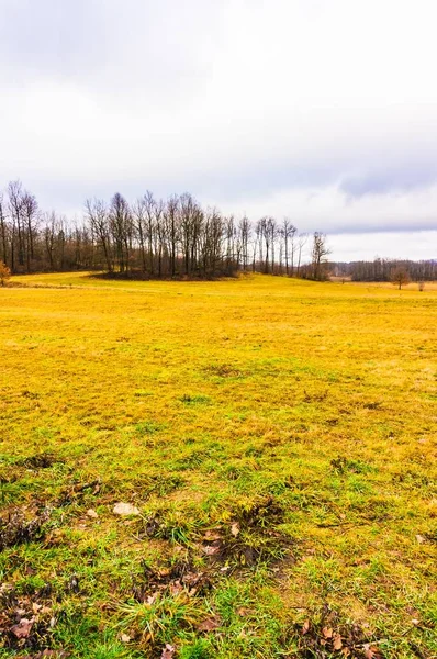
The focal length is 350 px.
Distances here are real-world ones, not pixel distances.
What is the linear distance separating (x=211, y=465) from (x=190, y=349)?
6.92 m

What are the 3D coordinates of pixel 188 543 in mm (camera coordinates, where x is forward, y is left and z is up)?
(3148, 272, -1925)

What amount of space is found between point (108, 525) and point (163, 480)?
33.0 inches

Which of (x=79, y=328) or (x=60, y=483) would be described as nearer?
(x=60, y=483)

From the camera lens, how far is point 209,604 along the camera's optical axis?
2.55 metres

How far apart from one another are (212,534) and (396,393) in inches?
214

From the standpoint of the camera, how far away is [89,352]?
10836 mm

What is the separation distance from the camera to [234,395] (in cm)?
708

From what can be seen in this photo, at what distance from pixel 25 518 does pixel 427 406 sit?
6508 mm

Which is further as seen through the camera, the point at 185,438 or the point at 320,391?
the point at 320,391

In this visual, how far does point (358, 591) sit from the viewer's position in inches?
103

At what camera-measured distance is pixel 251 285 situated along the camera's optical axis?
57.6 metres

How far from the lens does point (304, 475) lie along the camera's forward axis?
4.16 metres

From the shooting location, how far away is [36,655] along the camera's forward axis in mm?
2229

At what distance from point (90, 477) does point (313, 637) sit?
2.86 meters

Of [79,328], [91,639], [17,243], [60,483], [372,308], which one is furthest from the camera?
[17,243]

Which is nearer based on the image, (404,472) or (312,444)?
(404,472)

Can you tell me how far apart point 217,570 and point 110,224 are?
7637 cm

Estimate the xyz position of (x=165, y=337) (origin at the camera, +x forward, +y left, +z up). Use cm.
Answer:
(1323, 202, -31)

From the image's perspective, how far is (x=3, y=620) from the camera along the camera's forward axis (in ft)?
7.97

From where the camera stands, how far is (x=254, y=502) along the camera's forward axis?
366 centimetres

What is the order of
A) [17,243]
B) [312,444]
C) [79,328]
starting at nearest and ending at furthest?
[312,444]
[79,328]
[17,243]

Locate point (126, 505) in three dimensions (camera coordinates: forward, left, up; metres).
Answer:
(3.65, 0.96, -1.84)
